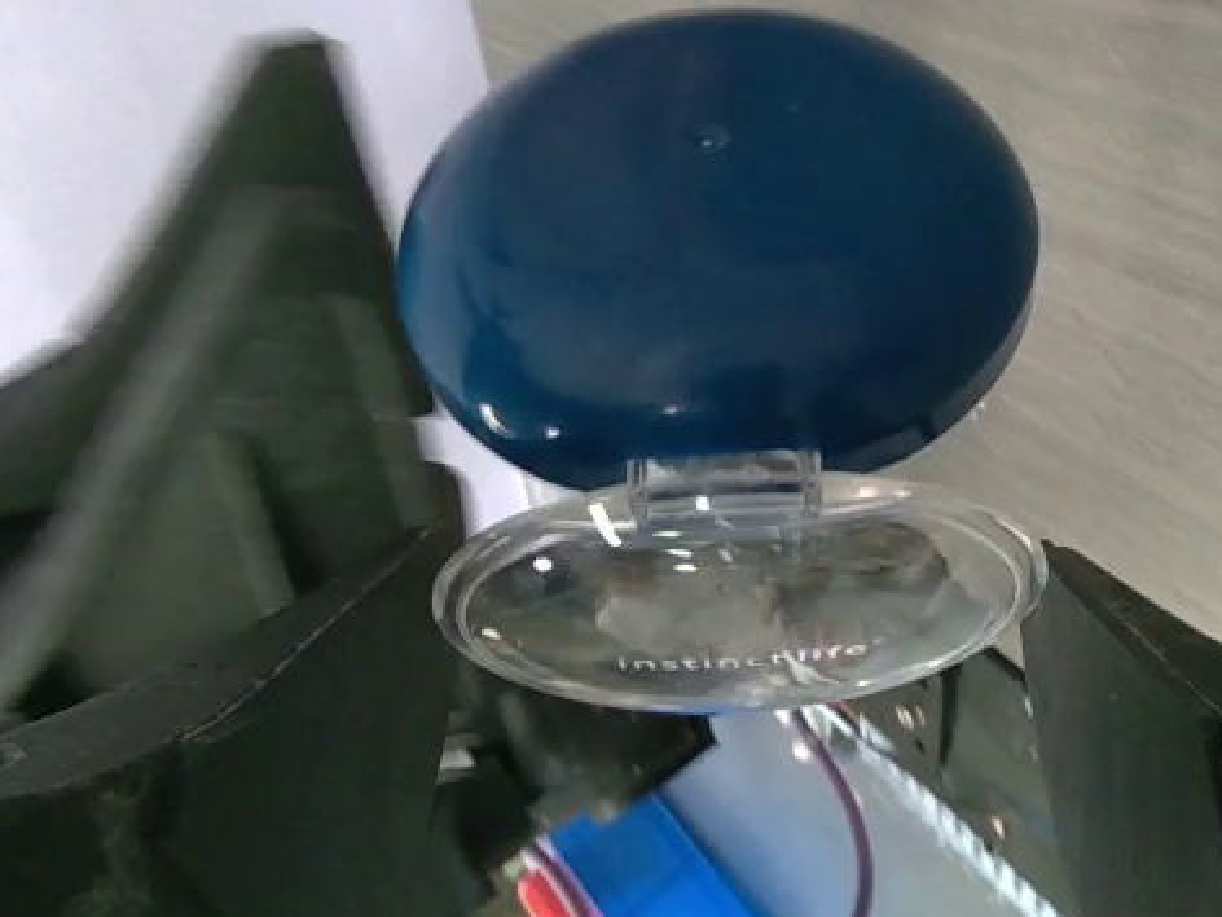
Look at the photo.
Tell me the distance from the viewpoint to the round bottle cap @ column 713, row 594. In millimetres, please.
about 121 mm
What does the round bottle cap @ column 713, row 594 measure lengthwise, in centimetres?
about 6.8 cm
